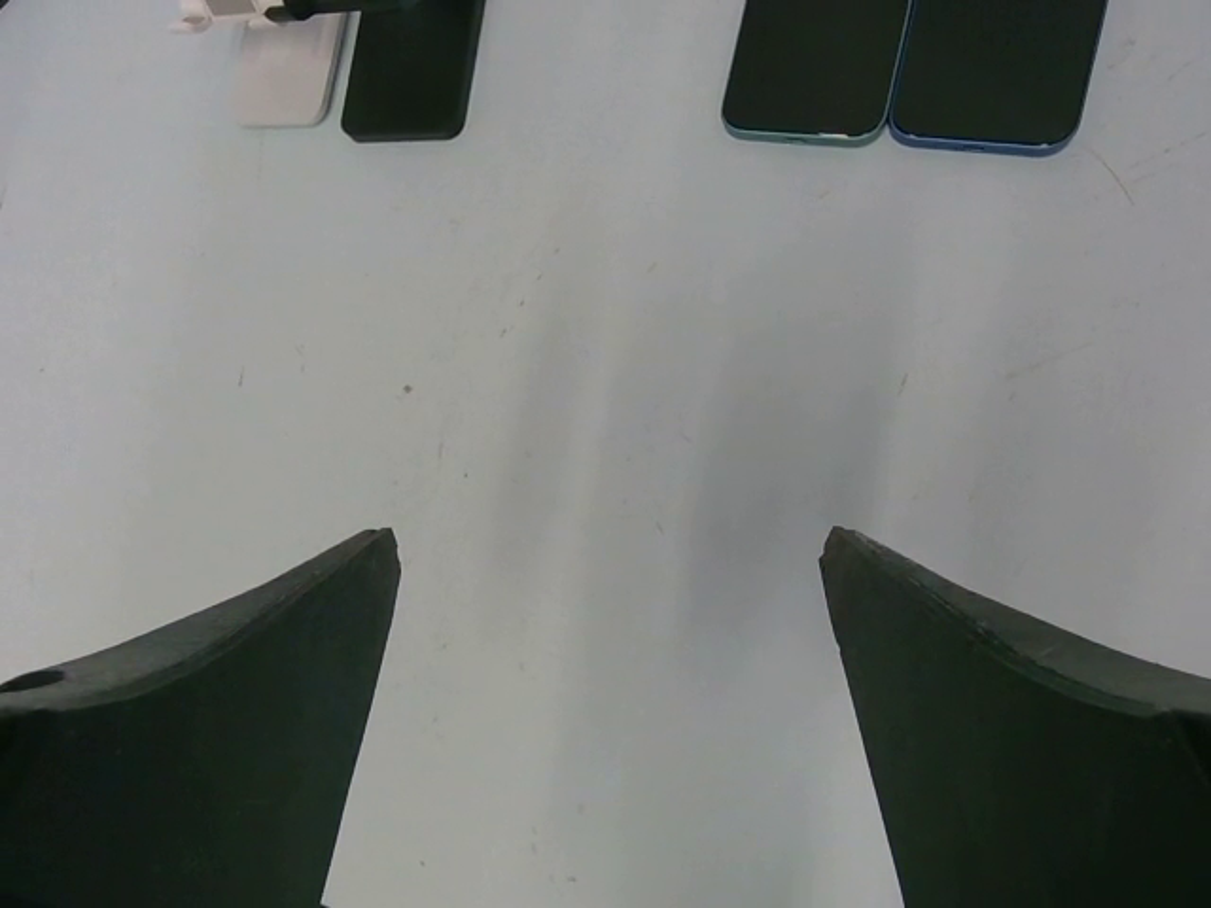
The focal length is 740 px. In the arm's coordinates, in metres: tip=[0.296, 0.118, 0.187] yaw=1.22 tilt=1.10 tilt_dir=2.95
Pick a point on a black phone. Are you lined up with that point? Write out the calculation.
Black phone: pixel (413, 52)
Where the gripper would land, going straight down: (737, 570)
Gap right in the image ≈ -0.154 m
Gap up in the image ≈ 0.266 m
Image right, in the arm's axes = (cos(yaw), sin(yaw)) = (cos(1.22), sin(1.22)) = (0.344, 0.939)
Image up, in the arm's axes = (-sin(yaw), cos(yaw)) = (-0.939, 0.344)
Move = gap right × image right + gap up × image up = -0.154 × (0.344, 0.939) + 0.266 × (-0.939, 0.344) = (-0.303, -0.053) m
Goal = tip + move = (0.296, 0.118) + (-0.303, -0.053) = (-0.007, 0.065) m
Distance to move = √((-0.303)² + (-0.053)²) = 0.308 m
Lined up (within 0.02 m)? 0.308 ≥ 0.02, so no
